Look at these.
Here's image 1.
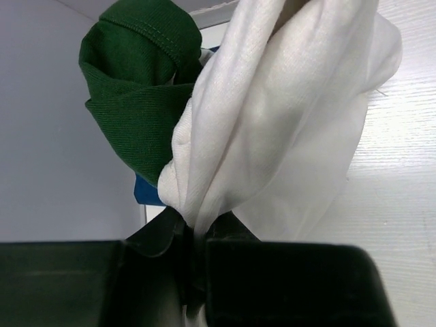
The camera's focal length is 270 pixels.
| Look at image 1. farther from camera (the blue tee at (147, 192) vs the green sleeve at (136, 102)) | The blue tee |
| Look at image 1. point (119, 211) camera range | 42 centimetres |
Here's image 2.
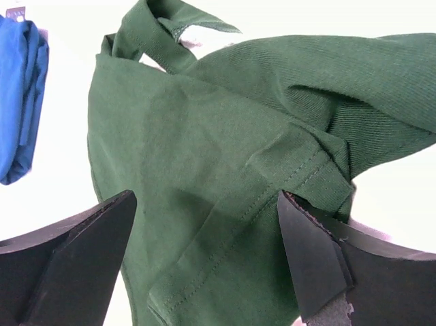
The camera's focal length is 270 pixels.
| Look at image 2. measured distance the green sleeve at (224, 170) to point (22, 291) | 11 centimetres |
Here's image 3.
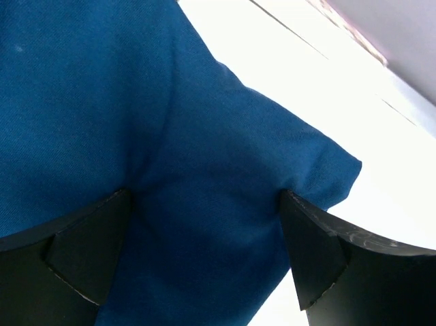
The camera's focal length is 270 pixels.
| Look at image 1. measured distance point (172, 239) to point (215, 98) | 5 centimetres |
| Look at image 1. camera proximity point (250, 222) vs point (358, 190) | Point (250, 222) |
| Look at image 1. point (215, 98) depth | 9 centimetres |
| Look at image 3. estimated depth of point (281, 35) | 16 centimetres |
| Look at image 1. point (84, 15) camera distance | 37 centimetres |
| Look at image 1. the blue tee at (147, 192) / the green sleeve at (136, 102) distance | 29 centimetres |
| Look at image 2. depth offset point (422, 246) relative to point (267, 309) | -3 centimetres |
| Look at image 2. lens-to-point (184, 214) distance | 18 centimetres |
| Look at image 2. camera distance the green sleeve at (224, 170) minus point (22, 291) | 9 centimetres |
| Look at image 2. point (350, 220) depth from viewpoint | 13 centimetres |
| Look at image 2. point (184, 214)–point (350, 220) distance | 10 centimetres |
